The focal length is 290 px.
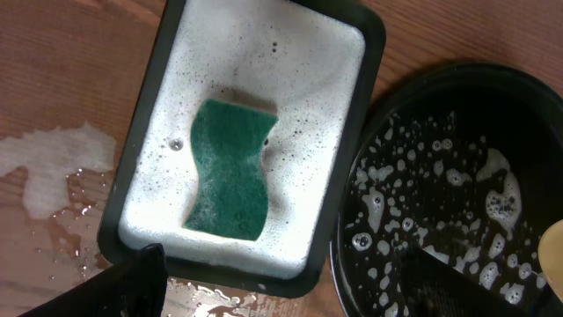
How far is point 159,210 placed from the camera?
254 mm

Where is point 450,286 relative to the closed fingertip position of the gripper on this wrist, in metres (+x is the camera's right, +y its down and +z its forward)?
(0.041, -0.003, -0.027)

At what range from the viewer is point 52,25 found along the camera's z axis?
0.241m

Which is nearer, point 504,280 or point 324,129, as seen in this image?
point 324,129

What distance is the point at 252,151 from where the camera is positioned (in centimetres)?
25.6

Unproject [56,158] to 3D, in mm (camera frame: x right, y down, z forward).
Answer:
(-196, 0, 245)

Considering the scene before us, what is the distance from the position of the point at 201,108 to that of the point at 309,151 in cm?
11.0

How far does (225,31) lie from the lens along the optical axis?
0.263m

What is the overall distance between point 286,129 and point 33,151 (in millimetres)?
220

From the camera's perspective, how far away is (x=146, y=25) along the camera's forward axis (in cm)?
25.6

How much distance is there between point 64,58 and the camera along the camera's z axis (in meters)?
0.244

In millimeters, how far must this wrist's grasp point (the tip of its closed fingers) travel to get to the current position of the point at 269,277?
197

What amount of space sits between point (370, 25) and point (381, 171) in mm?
148

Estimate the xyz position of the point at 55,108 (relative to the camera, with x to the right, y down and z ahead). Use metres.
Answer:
(-0.196, -0.043, 0.243)

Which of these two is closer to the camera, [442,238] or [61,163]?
[61,163]

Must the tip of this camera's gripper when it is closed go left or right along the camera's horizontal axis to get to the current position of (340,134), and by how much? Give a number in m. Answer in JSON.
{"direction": "right", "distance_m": 0.060}

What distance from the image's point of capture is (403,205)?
312mm

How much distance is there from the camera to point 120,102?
25.4 cm

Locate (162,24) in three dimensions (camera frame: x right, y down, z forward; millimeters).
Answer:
(-105, -118, 247)

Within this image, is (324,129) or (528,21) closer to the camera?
(324,129)

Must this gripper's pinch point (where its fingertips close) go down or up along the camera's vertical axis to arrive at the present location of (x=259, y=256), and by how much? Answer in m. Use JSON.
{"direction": "down", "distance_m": 0.060}

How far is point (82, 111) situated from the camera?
248 millimetres

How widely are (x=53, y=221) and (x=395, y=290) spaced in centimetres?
34.5

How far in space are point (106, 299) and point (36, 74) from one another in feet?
0.867

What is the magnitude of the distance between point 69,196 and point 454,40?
0.427m
